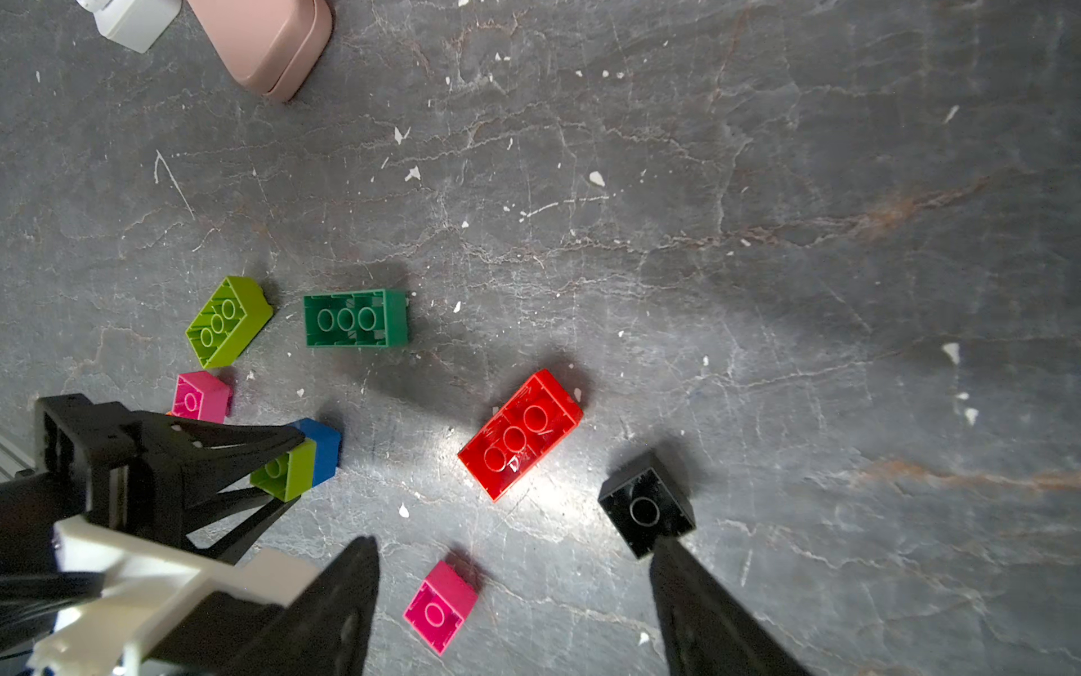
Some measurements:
**If the longer lime green oblong brick at (234, 313) got shoved away from the pink brick at (445, 601), would it move to the right from the camera's view?**
no

**Would sliding the longer lime green oblong brick at (234, 313) a little leftward in the image bring it nearer to the pink brick at (445, 601)?**
no

